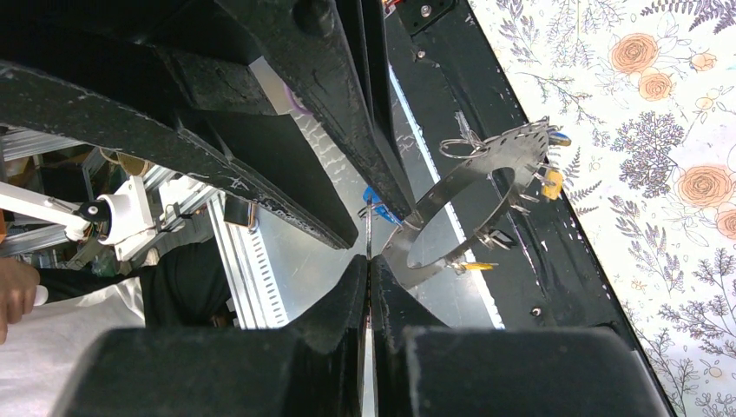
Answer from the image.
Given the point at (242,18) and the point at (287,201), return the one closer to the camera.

the point at (242,18)

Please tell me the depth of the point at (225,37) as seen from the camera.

~11.0 cm

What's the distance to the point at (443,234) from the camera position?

~48.5 cm

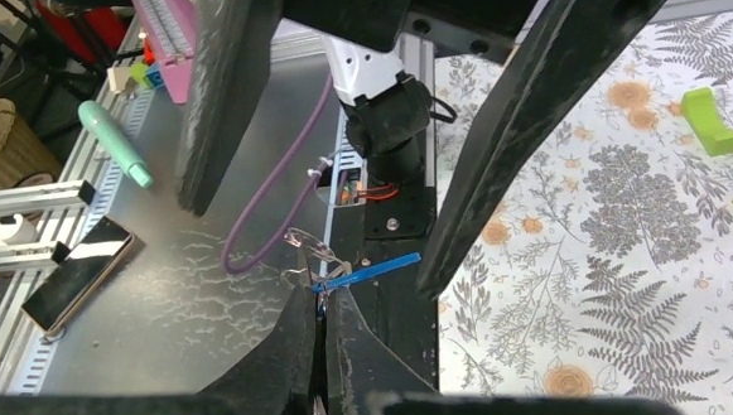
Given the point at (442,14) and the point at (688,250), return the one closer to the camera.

the point at (442,14)

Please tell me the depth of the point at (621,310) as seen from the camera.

~52.1 cm

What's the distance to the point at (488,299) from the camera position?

~55.7 cm

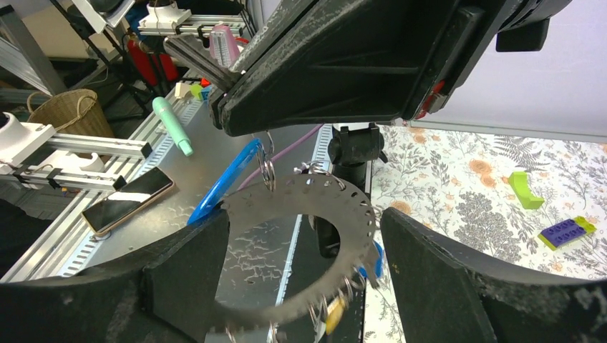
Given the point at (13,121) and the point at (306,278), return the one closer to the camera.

the point at (306,278)

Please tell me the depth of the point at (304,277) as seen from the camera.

~49.1 cm

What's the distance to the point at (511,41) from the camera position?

~18.3 cm

